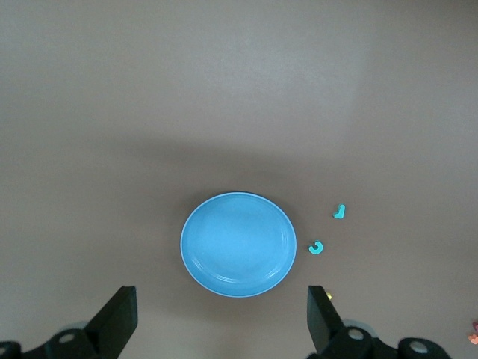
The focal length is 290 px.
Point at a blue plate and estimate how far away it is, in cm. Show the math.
Position in the image: (237, 237)
Edges: (181, 244), (296, 244)
Span in pixels = 296 − 181 = 115 px
Physical span ≈ 19.7 cm
Depth = focal length × physical span ÷ span in pixels = 290 × 19.7 ÷ 115 = 49.7 cm
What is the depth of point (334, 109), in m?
0.457
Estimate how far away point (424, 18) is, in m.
0.423
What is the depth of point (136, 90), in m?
0.452
